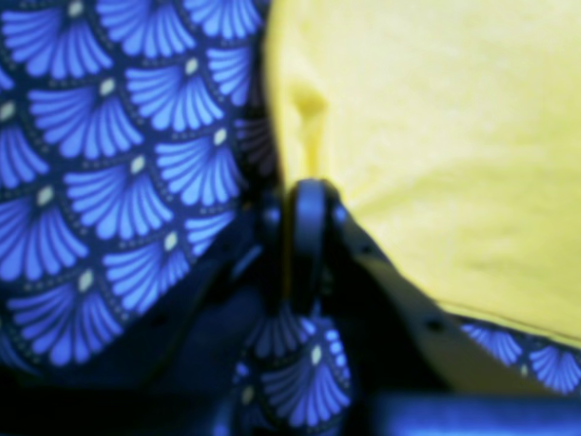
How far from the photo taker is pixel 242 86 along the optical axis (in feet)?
0.393

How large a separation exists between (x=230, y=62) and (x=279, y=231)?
2.60 inches

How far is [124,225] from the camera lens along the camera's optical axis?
106mm

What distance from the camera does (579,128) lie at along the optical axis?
165 mm

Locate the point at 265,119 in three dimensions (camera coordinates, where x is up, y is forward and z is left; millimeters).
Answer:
(36, 121, 9)

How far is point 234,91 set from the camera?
0.119 metres

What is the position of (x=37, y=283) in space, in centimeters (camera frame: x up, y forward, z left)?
(-2.0, 9.9, 7.6)

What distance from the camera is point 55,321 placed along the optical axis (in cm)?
10.0

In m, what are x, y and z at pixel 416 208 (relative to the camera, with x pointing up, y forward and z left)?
(0.004, 0.135, -0.052)

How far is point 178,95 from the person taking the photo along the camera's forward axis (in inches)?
4.48

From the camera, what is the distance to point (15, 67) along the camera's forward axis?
4.03 inches

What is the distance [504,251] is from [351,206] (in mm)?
76

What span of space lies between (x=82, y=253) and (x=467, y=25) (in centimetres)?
18.7

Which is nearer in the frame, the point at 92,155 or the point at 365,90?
the point at 92,155

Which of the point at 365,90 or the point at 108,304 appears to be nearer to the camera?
the point at 108,304

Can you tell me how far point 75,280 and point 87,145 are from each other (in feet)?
0.141

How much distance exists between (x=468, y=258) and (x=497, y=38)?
109mm

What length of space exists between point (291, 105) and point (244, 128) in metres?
0.020

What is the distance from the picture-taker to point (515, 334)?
0.146 metres

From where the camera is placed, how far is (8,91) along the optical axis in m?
0.101
